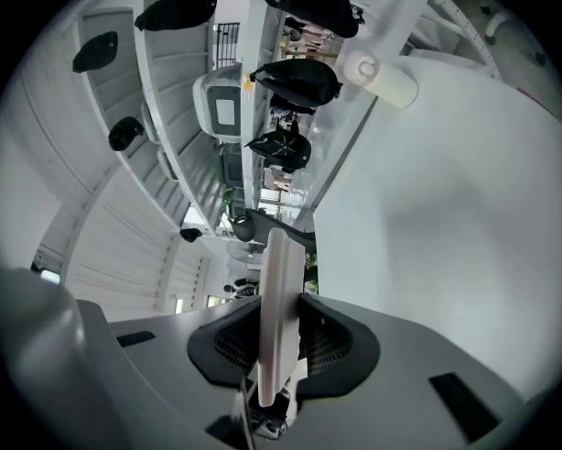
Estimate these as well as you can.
Q1. Please determine how far apart point (199, 269) and the calculator at (279, 296) are. No need to be exact. Write numbers in words.
A1. Four hundred eighty-one centimetres.

Q2. Could you check which is nearer to the camera, point (227, 171) or the calculator at (279, 296)?
A2. The calculator at (279, 296).

Q3. point (339, 240) further from lens than point (170, 309)
Yes or no?
A3. No.

Q4. For this image, determine the depth of point (199, 269). No need to be exact. Write numbers in words.
A4. Three hundred ninety-one centimetres.

Q5. I'm trying to figure out if point (409, 248) or point (209, 118) is closer to the camera. Which?
A5. Point (409, 248).

